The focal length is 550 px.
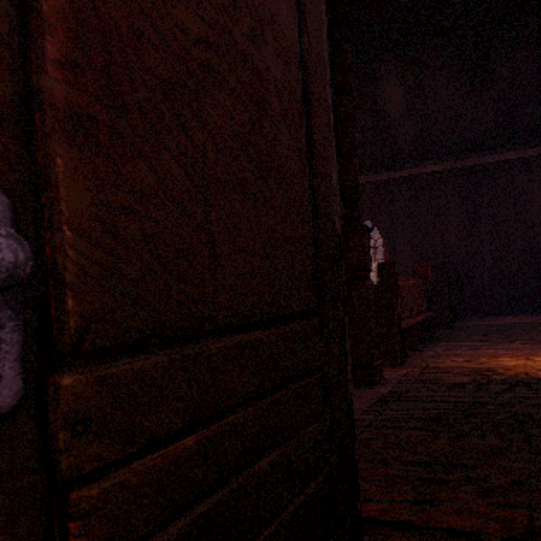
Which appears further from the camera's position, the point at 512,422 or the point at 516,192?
the point at 516,192

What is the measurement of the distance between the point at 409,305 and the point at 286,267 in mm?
6844

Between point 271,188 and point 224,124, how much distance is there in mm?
257

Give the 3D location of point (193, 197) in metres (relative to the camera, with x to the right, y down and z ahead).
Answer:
(-0.15, -0.14, 1.09)

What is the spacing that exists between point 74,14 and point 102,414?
60cm

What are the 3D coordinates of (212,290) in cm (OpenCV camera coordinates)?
(-12, 4, 113)

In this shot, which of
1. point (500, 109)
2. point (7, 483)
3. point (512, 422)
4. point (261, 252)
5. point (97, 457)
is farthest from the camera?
point (500, 109)

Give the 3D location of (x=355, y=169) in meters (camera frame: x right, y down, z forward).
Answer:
(0.89, -1.04, 5.98)

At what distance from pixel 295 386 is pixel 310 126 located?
0.83 m

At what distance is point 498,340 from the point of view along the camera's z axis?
8.78 m

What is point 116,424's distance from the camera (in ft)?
2.70

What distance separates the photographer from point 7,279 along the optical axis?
1.88ft

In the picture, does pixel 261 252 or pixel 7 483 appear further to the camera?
pixel 261 252

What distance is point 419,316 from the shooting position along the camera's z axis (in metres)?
8.42

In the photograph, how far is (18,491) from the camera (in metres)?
0.65

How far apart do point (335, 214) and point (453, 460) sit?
1.90 meters

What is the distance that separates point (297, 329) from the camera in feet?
5.02

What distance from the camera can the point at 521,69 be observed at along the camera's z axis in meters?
13.3

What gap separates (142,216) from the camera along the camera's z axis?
0.93 metres

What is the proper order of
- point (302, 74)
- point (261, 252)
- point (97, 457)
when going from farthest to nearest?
point (302, 74)
point (261, 252)
point (97, 457)

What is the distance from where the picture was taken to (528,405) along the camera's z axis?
4.26 m

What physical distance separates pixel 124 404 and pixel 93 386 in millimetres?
77

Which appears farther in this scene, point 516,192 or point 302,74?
point 516,192
